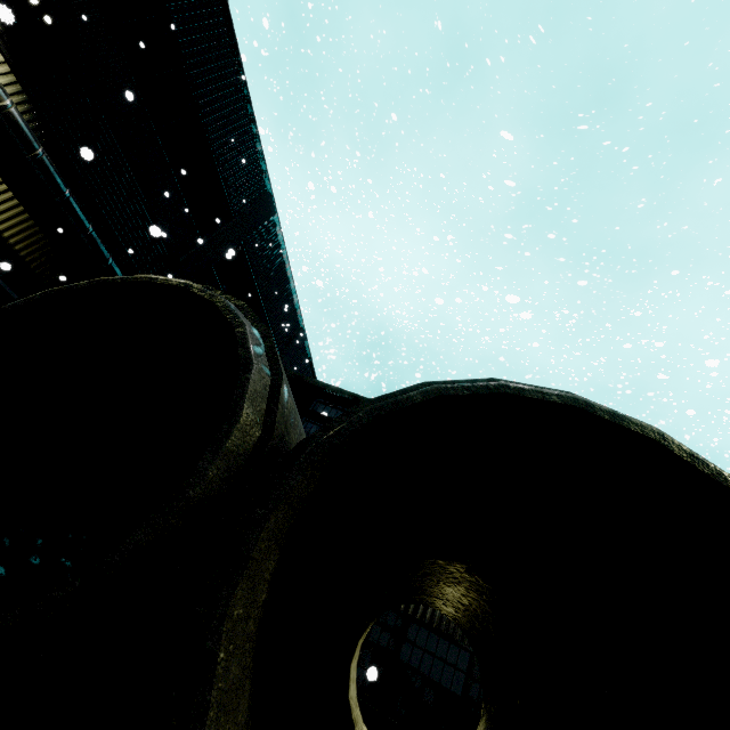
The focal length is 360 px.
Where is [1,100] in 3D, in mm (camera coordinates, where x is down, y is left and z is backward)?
(-4863, 6691, -6723)

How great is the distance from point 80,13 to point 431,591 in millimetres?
13901

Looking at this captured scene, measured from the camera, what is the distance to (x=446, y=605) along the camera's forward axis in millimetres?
5023

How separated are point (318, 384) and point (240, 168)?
955 centimetres

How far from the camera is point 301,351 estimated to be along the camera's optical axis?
2292 cm

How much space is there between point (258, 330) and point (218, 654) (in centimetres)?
143

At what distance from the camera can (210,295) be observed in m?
2.06

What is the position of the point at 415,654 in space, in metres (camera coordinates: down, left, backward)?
(5.34, -0.94, -6.74)

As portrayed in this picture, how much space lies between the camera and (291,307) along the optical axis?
20328 mm

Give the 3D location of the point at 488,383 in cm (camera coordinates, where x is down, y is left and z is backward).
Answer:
(8, -53, -156)

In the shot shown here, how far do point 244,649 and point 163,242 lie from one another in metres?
13.6

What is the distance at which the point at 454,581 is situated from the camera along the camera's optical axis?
4.02 meters

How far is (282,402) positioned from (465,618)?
4742mm

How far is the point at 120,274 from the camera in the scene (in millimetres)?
9672

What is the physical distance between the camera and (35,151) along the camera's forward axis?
7371mm

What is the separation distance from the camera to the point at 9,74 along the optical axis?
25.4 feet

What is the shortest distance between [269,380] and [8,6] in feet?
37.8

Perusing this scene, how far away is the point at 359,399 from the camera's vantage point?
10234 millimetres
